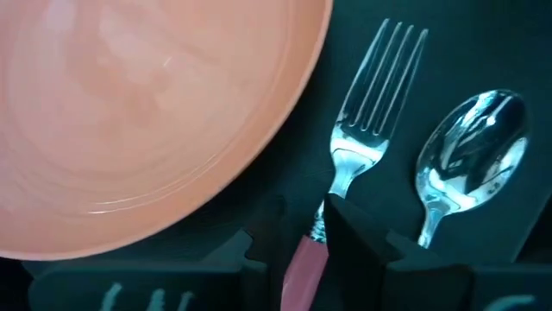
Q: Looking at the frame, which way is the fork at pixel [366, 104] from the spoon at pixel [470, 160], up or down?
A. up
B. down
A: A
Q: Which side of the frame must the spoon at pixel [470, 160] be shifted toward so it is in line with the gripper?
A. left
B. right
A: A
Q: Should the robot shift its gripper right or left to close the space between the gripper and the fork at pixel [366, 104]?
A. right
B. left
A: A
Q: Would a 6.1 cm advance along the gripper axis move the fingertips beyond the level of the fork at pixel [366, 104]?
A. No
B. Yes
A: B
